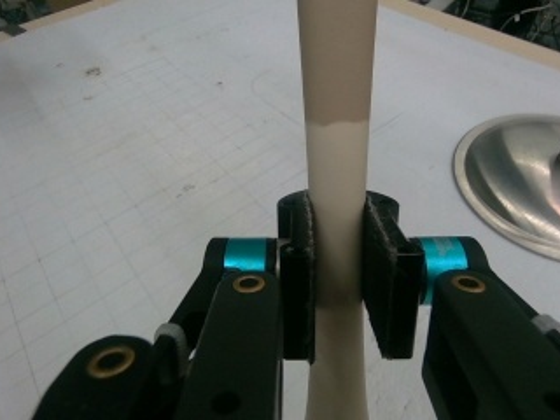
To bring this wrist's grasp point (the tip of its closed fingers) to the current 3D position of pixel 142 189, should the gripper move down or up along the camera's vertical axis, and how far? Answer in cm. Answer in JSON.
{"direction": "up", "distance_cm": 2.2}

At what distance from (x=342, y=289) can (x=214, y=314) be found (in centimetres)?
4.3

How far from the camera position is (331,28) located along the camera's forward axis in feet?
0.239

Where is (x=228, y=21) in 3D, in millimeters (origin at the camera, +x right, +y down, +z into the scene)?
(-65, -240, 487)

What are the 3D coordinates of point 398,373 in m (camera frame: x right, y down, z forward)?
(0.061, 0.085, 0.194)

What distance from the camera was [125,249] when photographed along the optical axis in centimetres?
26.6

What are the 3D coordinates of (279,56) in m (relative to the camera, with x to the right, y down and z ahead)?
(0.000, -0.168, 0.416)

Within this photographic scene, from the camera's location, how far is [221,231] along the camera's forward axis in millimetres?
266

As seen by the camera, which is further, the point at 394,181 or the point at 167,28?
the point at 167,28

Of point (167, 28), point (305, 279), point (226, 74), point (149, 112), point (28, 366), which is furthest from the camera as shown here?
point (167, 28)

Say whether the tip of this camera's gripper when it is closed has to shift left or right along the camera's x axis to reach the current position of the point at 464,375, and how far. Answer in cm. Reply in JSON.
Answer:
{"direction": "right", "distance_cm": 1.7}

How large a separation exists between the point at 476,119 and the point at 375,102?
88mm

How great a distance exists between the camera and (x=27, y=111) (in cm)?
39.6

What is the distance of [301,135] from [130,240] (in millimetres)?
159

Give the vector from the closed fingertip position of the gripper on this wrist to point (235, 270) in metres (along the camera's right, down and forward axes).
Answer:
(-0.023, 0.007, -0.030)

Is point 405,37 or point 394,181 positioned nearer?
point 394,181

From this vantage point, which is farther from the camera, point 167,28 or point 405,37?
point 167,28

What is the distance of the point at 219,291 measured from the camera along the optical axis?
6.8cm

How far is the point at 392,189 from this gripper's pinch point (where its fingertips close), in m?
0.178

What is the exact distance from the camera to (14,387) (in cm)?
21.3

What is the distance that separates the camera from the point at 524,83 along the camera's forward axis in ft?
1.119

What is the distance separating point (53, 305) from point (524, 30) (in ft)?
5.794

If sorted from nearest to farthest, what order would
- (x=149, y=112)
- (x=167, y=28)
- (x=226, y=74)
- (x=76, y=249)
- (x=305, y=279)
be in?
(x=305, y=279) → (x=76, y=249) → (x=149, y=112) → (x=226, y=74) → (x=167, y=28)

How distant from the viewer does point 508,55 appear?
0.374 metres

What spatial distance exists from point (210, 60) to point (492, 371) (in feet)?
1.426

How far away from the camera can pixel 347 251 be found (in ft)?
0.304

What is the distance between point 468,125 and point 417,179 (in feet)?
0.267
